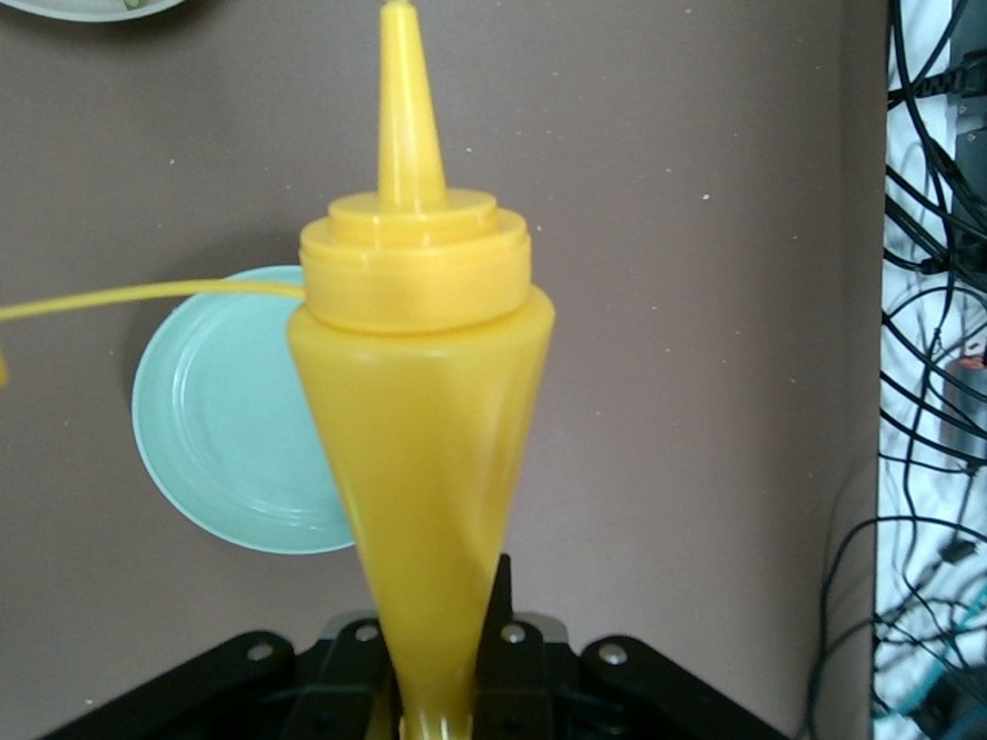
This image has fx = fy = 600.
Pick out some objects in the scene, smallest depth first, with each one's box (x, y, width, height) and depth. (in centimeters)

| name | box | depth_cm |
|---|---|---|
| turquoise plate | [133, 294, 220, 259] | 39.1 |
| black cable | [802, 515, 185, 225] | 60.6 |

